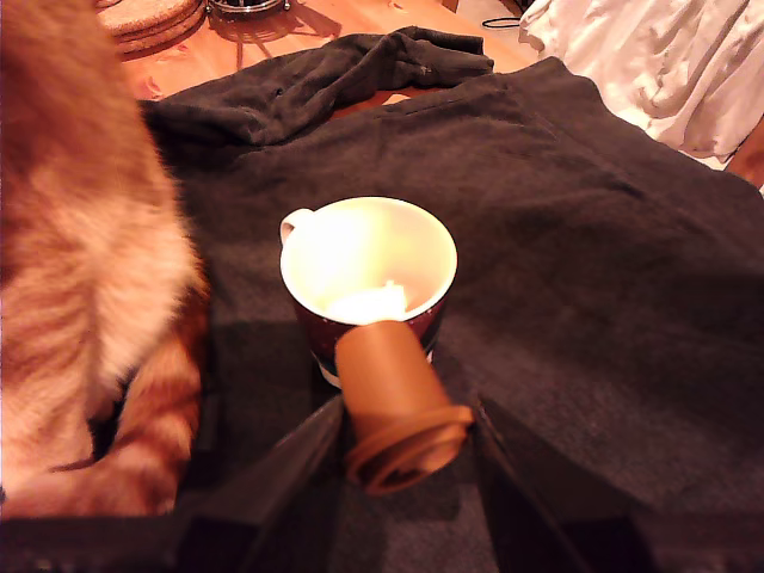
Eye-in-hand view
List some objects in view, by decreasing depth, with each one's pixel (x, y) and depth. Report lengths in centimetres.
- white cloth: [688, 73]; 52.8 cm
- cork trivet: [147, 32]; 51.6 cm
- black shirt: [607, 293]; 33.3 cm
- white mug: [345, 264]; 28.8 cm

